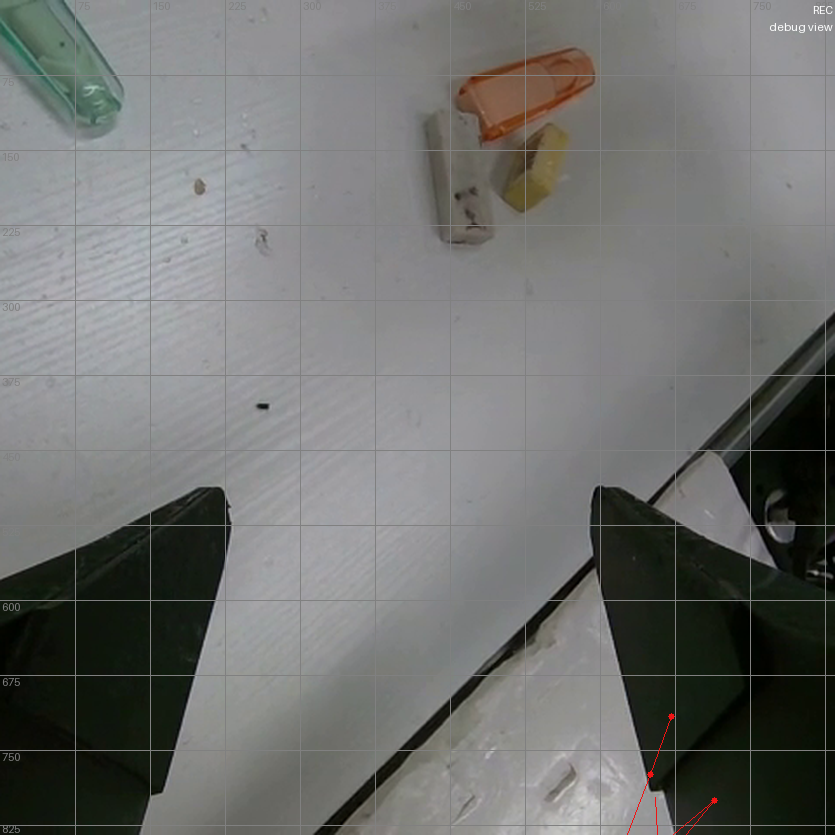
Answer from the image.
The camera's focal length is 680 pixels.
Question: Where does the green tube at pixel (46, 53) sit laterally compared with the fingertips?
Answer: Left by 0.112 meters

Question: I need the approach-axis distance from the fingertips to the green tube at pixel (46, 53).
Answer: 0.138 meters

